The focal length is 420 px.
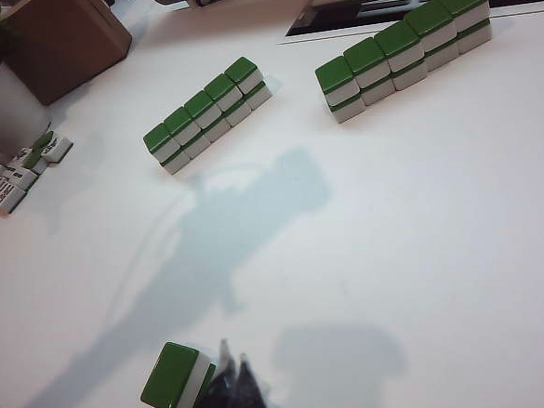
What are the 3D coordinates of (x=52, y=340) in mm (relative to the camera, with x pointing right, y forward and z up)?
(-237, 464, -148)

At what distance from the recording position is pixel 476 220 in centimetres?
30.5

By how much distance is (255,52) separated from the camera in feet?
2.028

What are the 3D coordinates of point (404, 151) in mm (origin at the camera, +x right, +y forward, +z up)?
(118, 375, 47)

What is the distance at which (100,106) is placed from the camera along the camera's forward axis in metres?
0.794

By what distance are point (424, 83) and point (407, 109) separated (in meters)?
0.034

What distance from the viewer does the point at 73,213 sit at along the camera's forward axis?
0.605 metres

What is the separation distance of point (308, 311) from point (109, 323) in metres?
0.224

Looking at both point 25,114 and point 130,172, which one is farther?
point 25,114

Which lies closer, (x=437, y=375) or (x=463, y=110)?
(x=437, y=375)

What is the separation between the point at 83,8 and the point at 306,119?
581mm

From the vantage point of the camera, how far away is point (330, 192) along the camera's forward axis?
389 mm

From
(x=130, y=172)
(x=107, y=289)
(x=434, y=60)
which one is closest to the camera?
(x=434, y=60)

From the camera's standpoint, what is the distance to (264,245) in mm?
392

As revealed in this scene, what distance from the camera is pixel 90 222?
56.8cm

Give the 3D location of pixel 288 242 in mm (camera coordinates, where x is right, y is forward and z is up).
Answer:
(15, 380, -34)

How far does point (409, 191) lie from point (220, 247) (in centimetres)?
18.7

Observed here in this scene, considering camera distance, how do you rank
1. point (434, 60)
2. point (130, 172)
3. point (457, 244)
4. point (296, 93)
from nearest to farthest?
point (457, 244) → point (434, 60) → point (296, 93) → point (130, 172)

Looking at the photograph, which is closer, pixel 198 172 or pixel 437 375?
pixel 437 375

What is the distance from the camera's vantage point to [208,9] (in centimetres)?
80.6

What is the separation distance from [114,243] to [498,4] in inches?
19.51

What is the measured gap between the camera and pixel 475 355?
258 millimetres

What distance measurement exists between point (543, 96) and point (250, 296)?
0.290 m
